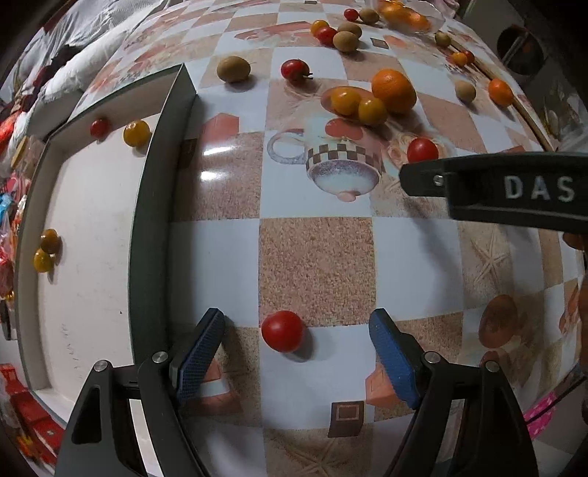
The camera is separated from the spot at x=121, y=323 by 4.3 inches.
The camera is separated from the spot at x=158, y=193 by 4.4 inches.
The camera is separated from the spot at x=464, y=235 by 5.0 inches.
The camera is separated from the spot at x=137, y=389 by 2.2 inches.
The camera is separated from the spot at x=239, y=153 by 5.4 inches.
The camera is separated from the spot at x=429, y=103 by 5.8 inches.
